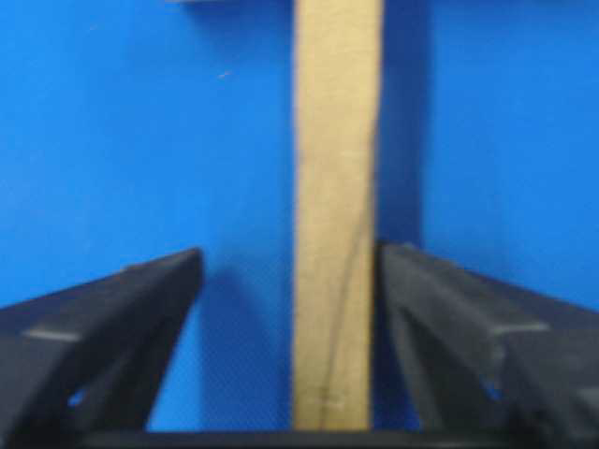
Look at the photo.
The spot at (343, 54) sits 14.8 cm from the camera.
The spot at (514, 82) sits 16.9 cm from the camera.
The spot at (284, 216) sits 16.5 cm from the camera.
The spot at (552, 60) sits 16.9 cm from the camera.
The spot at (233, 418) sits 15.5 cm from the camera.
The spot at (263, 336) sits 15.8 cm from the camera.
